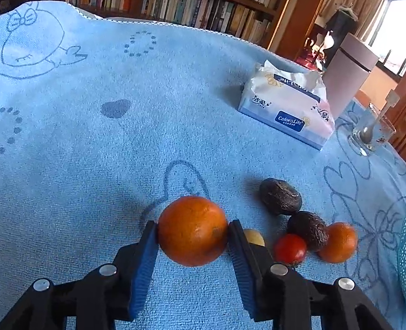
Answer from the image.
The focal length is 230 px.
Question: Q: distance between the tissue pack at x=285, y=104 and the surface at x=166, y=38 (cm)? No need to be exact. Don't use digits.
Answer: twenty-two centimetres

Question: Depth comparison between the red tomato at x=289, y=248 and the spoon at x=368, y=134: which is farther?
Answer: the spoon

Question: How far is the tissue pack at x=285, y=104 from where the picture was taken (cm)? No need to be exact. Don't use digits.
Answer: twenty-six centimetres

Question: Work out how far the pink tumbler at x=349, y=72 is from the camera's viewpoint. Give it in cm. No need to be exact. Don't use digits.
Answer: twenty-seven centimetres

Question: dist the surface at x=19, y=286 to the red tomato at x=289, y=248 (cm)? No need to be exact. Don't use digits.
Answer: nineteen centimetres

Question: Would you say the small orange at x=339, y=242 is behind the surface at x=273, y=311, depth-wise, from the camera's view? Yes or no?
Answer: yes

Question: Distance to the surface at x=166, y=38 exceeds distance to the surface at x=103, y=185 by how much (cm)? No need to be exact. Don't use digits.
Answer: seventeen centimetres

